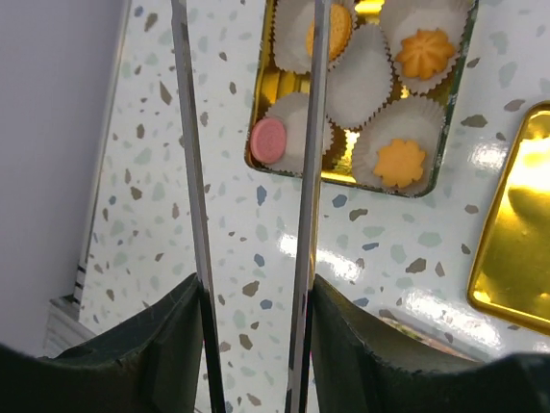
**Question:** Someone who gets it wrong says the flower-shaped orange cookie at (398,167) is on which side of the gripper in the camera view, left or right?
**Answer:** left

**Question:** To place a cup beside the flower-shaped orange cookie at (398,167) on the side away from the pink cookie at (267,140), should it go left or right of the flower-shaped orange cookie at (398,167) in the image?
**Answer:** right

**Question:** Would tapping the tray at (513,286) from the right move it closer to the middle of the image?
**Answer:** yes

